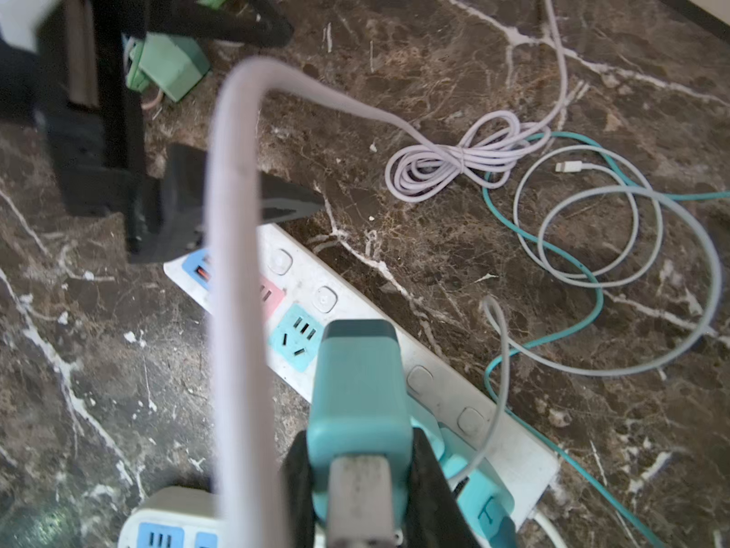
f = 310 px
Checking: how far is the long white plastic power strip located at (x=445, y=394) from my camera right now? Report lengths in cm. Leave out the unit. 20.9
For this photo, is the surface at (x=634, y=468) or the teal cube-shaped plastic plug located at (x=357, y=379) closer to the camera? teal cube-shaped plastic plug located at (x=357, y=379)
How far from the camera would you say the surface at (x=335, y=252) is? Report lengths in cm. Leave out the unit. 25.2
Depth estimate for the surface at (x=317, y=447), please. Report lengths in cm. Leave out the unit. 7.3
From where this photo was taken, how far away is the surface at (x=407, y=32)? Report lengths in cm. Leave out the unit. 26.6
